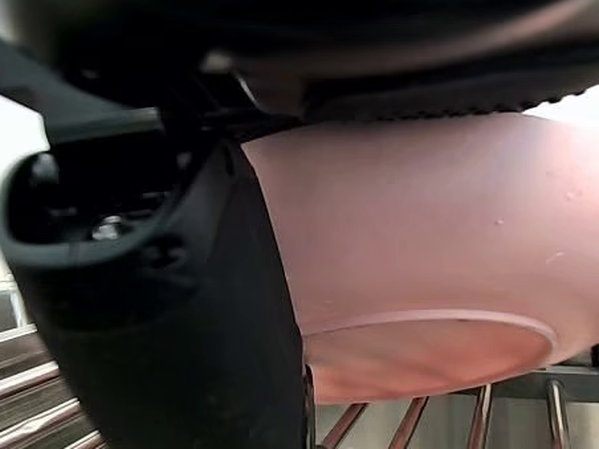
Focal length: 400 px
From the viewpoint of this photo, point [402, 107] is 58 mm away.
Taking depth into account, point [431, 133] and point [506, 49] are 38 mm apart.
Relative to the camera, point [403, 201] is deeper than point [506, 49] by 42 mm.
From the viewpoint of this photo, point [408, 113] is 61 mm away.
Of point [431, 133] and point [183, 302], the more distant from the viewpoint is point [431, 133].
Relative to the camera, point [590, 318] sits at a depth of 119 mm.
